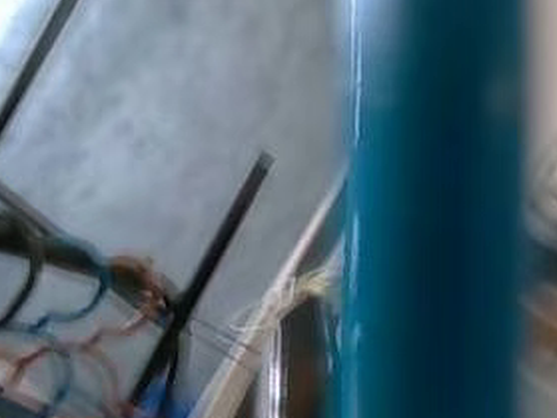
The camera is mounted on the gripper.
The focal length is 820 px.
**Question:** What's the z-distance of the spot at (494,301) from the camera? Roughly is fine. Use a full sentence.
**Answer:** The spot at (494,301) sits 61 mm from the camera.

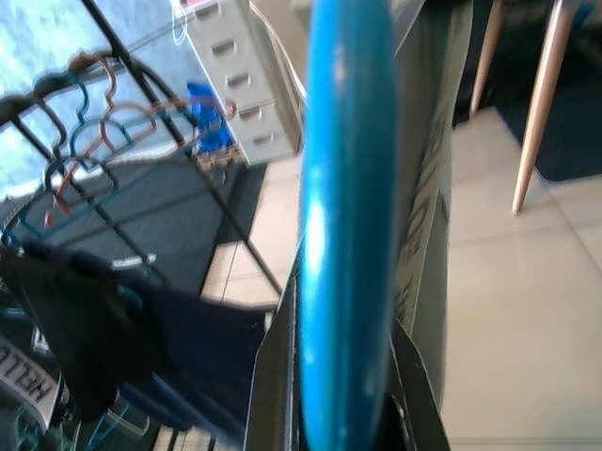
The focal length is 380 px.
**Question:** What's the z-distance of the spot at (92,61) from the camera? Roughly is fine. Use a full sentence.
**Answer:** The spot at (92,61) sits 571 mm from the camera.

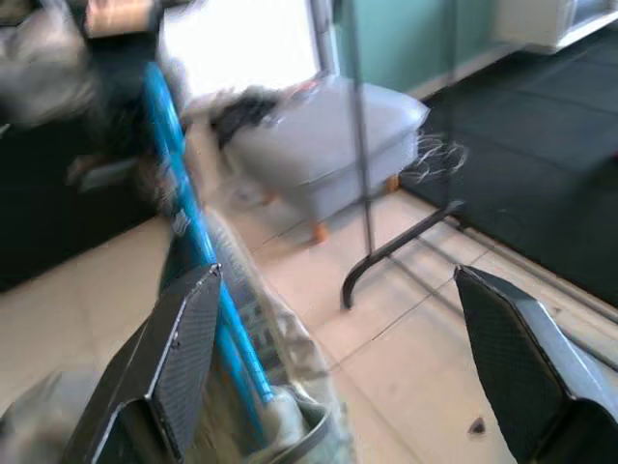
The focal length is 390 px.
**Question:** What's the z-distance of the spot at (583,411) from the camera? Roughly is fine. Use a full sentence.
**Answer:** The spot at (583,411) sits 64 mm from the camera.

